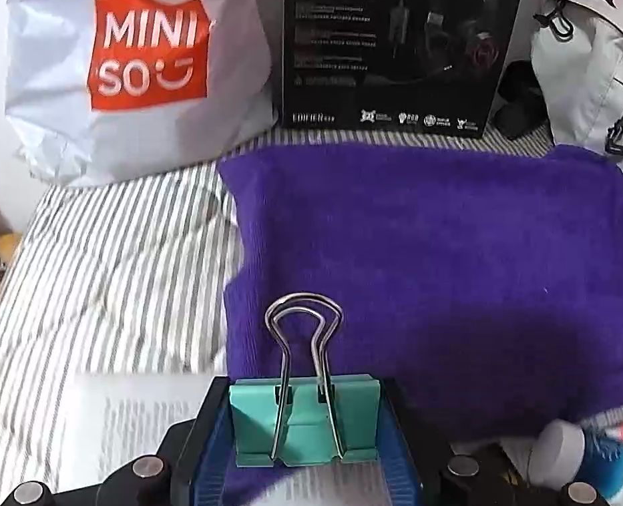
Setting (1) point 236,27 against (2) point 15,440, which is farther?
(1) point 236,27

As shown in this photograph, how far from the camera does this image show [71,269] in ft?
0.868

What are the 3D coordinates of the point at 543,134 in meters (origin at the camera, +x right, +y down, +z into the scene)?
(0.281, -0.149, 0.428)

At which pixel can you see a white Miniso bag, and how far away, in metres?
[124,41], 0.229 metres

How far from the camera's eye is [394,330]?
233 millimetres

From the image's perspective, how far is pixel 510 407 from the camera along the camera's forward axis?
19.9cm

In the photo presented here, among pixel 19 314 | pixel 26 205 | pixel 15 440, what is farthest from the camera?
pixel 26 205

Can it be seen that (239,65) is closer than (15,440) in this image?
No

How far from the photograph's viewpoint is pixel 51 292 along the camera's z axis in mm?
250

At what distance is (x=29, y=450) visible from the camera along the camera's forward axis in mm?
173

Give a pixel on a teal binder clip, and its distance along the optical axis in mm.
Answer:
[306,424], 107 mm

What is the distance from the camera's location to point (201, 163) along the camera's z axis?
13.75 inches

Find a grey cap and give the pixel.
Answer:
(557,454)

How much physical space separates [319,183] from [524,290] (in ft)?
0.549

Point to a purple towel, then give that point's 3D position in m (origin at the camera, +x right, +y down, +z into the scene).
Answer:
(451, 275), at (0.094, 0.014, 0.264)

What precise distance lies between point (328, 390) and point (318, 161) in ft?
0.734

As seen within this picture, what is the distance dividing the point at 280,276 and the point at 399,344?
3.12 inches

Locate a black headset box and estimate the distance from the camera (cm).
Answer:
(404,15), 30.2 cm

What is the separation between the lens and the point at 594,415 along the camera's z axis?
0.638 feet

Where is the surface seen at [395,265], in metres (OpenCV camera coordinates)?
(0.056, 0.008, 0.267)

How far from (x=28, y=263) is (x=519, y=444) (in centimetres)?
36.1

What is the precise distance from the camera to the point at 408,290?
253mm
